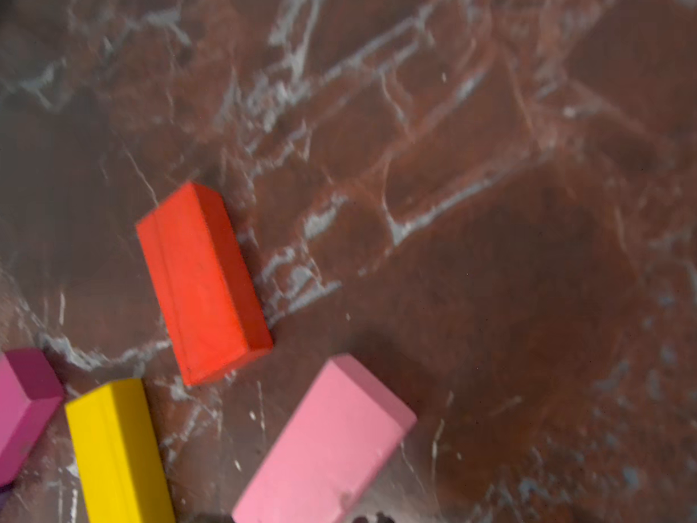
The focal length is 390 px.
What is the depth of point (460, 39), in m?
0.11
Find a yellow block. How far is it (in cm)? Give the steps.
Pixel: (126, 492)
Edge pixels: (80, 479), (161, 460)
Span in the image = √((161 − 80)² + (479 − 460)²) = 83 px
True span ≈ 3.2 cm
Depth = focal length × true span ÷ span in the image = 390 × 3.2 ÷ 83 = 15.0 cm
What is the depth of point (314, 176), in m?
0.13
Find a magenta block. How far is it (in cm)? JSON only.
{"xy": [19, 399], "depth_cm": 16.6}
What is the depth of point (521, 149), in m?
0.11
